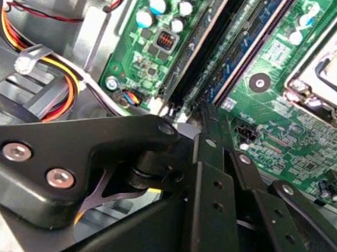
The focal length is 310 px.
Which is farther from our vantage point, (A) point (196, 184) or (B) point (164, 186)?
(B) point (164, 186)

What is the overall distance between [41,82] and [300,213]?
163mm

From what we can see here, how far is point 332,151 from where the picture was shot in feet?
0.63

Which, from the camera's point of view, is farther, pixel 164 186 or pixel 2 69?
pixel 2 69

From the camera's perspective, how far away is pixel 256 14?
0.15 meters

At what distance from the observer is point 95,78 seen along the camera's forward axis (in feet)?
0.62

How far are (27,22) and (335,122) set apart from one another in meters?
0.19

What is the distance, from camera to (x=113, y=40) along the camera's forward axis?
0.18 metres

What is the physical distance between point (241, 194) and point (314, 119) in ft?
0.34

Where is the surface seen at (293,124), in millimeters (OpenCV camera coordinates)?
(77, -1, 186)

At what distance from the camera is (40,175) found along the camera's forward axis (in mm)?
73

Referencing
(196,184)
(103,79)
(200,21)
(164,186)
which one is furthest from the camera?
(103,79)

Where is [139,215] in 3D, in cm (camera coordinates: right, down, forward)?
(-0.7, 2.3, 7.9)

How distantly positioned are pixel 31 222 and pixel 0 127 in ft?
0.09

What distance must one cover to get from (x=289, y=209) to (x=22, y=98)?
17.2cm

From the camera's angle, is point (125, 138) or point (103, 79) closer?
point (125, 138)

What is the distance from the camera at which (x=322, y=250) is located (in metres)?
0.10

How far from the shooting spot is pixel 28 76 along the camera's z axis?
19.3 cm

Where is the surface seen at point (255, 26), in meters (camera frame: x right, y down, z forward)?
(0.045, -0.051, 0.157)

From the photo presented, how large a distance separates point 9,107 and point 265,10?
0.410 ft

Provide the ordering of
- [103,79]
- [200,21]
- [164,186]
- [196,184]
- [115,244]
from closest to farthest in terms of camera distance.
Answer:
[115,244]
[196,184]
[164,186]
[200,21]
[103,79]

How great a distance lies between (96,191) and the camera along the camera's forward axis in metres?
0.10

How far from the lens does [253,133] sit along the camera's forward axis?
0.614ft
